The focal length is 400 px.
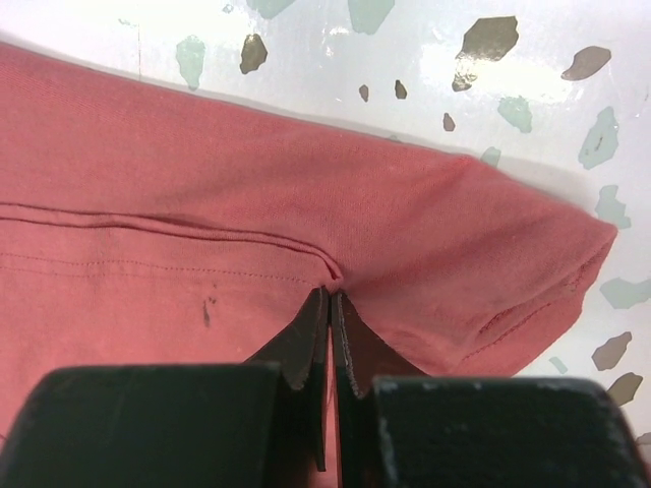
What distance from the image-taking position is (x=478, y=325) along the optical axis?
15.6cm

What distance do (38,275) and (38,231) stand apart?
0.85 inches

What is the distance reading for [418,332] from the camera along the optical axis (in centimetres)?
16.5

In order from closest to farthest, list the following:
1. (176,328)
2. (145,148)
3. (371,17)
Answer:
(371,17) < (145,148) < (176,328)

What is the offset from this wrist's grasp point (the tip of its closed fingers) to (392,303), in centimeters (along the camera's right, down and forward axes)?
(2.5, 0.4, 1.3)

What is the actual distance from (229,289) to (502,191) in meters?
0.111

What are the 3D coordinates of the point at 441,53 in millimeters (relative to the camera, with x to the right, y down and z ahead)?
(34, -63, 126)

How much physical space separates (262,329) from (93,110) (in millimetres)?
106

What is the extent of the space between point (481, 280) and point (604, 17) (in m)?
0.090

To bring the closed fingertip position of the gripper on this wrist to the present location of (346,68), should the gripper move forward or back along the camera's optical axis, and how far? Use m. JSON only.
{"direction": "back", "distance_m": 0.019}

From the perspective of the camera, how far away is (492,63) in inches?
4.96

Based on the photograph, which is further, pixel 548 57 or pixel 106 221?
pixel 106 221

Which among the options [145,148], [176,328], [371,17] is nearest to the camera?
[371,17]

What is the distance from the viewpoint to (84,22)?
0.430 ft

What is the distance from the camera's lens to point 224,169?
0.145 m

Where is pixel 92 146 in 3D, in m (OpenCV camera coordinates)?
(-0.089, -0.038, 0.147)

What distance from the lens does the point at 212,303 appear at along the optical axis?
0.170 metres

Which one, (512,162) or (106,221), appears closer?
(512,162)

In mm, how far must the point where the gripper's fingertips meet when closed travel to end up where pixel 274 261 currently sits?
28

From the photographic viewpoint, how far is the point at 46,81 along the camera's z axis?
0.452 ft

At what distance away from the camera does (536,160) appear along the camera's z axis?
0.137 meters

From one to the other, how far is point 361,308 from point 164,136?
9.9cm

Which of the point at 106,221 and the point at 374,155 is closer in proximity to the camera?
the point at 374,155

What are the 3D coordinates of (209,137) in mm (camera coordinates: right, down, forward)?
(-44, -40, 141)

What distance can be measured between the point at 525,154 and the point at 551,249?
3.4cm

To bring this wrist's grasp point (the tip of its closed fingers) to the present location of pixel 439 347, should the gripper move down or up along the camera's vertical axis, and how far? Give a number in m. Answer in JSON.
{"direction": "down", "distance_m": 0.022}

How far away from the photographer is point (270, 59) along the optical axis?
131 mm
